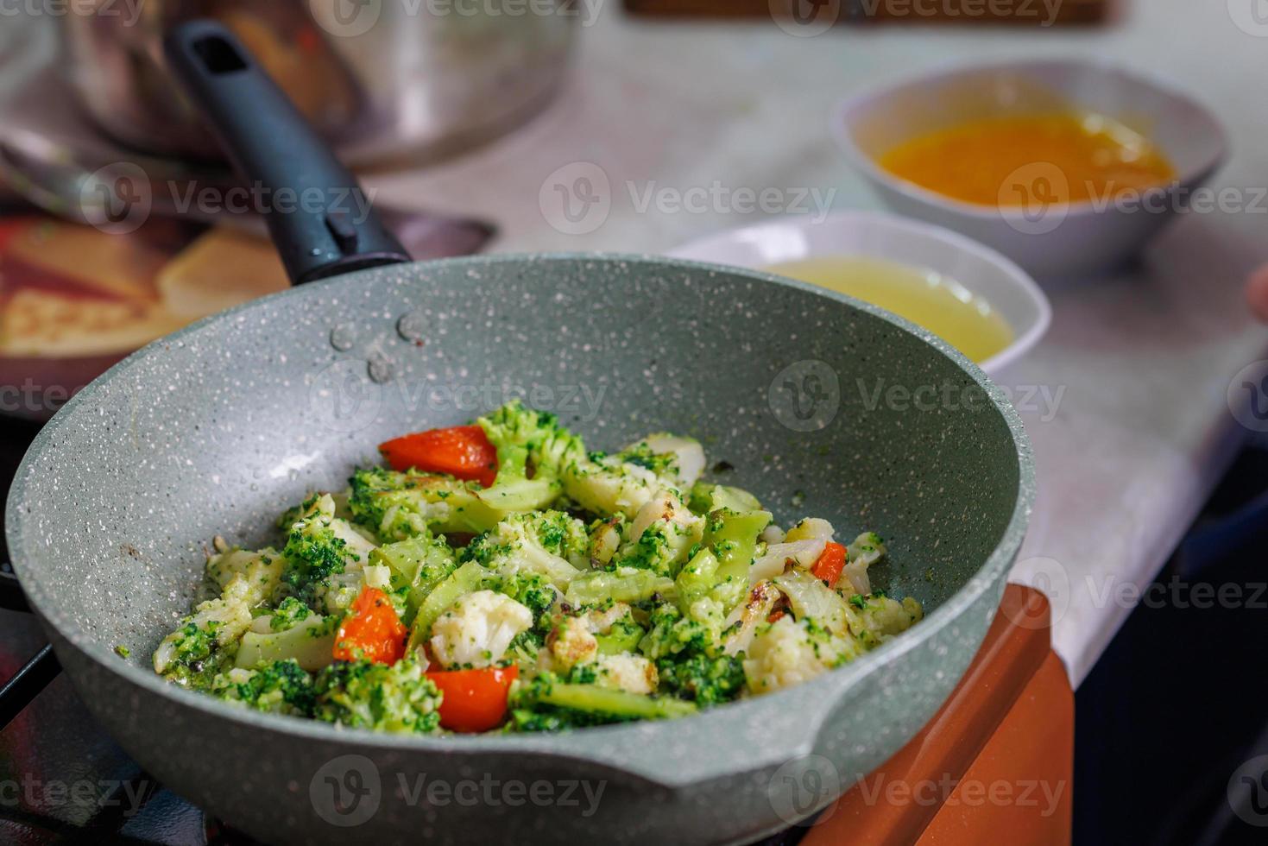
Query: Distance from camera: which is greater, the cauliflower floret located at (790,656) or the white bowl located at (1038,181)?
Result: the white bowl
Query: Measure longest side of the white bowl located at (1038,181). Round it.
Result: about 15 centimetres
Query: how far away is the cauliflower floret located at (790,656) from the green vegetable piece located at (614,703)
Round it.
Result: about 4 centimetres
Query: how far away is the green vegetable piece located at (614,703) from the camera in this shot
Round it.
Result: about 43 centimetres
